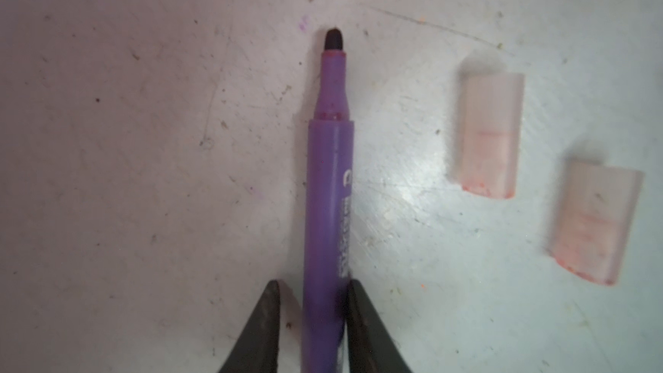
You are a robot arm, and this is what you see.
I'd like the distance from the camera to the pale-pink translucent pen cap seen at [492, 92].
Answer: roughly 86 mm
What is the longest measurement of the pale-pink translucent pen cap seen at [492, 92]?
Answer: roughly 38 mm
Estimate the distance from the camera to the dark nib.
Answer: roughly 82 mm
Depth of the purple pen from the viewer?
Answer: roughly 77 mm
